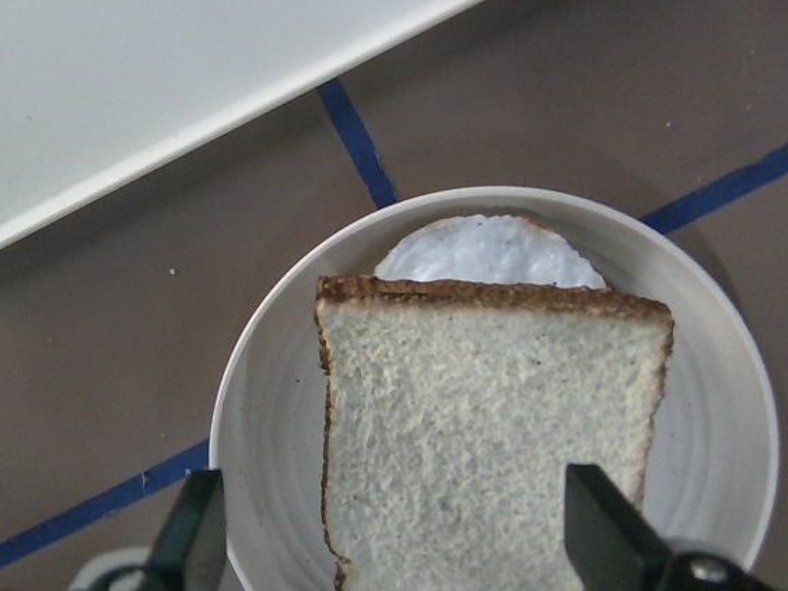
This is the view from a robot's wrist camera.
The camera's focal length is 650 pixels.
* **the plate located at (711, 479) left/right of gripper:** Right
* **the plate located at (711, 479) axial distance ahead of gripper:** 8 cm
